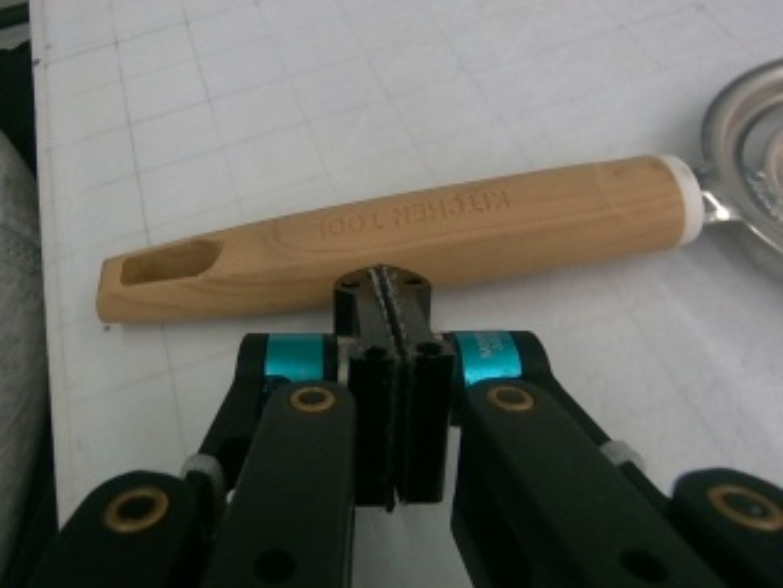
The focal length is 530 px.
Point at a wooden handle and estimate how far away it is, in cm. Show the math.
Position in the image: (485, 229)
Endpoints: (98, 294), (699, 194)
Apparent span = √((699 − 98)² + (294 − 194)²) = 609 px
Physical span ≈ 13.0 cm
Depth = focal length × physical span / apparent span = 530 × 13.0 / 609 = 11.3 cm
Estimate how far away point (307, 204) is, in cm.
13.3
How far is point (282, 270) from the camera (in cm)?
10.5
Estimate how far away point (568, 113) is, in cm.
13.7
